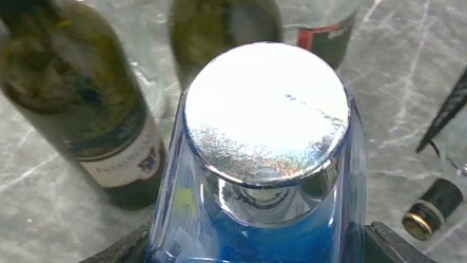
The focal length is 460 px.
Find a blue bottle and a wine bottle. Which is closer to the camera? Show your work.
Blue bottle: at (255, 252), depth ≈ 11.3 cm
Wine bottle: at (63, 78), depth ≈ 25.2 cm
Depths: 11.3 < 25.2
Closer to the camera: blue bottle
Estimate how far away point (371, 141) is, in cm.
46.9
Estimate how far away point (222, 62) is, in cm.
9.5
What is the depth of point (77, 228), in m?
0.416
